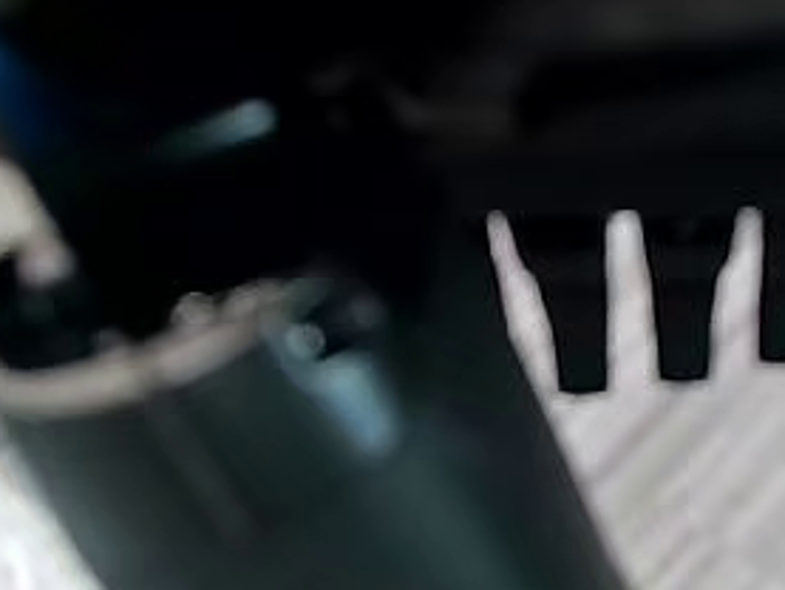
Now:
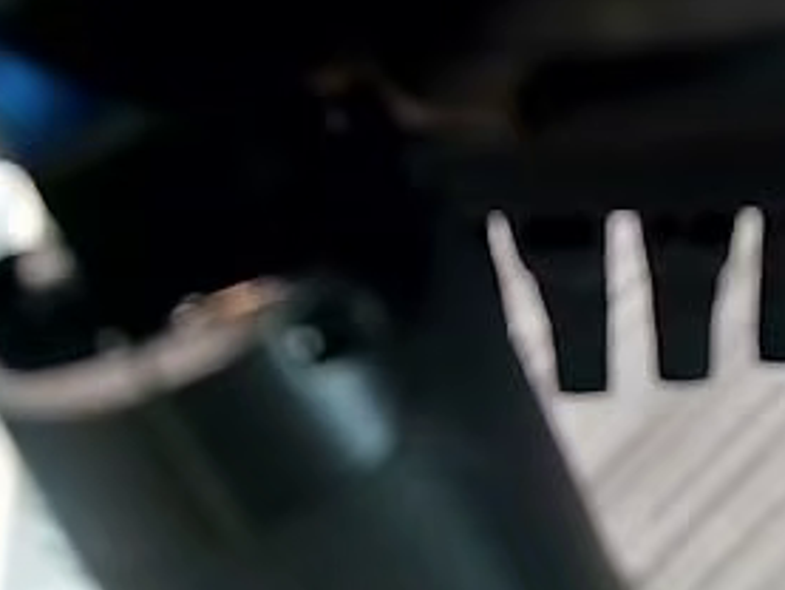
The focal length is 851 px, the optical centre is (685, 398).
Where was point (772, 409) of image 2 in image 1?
[684, 556]
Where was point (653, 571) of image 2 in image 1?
out of view
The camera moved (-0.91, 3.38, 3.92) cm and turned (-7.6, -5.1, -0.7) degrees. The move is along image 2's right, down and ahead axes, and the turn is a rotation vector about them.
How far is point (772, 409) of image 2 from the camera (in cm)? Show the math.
Same point in image 1: (684, 556)
Lens distortion: small
Corrected for the turn = (684, 556) rotated by (7.6, 5.1, 0.7) degrees = (758, 442)
Shift in y = 442 − 409 = 33 px
Pixels from centre = 442 − 398 = 44 px
Depth = (focal length × move down − pixels from centre × move ahead) / shift = (851 × 3.38 − 44 × 3.92) / 33 = (2876.38 − 172.48) / 33 = 2703.9 / 33 = 81.9 cm
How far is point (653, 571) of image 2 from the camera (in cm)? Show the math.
Same point in image 1: out of view, so can't triangulate
Estimated depth ≈ 78.5 cm
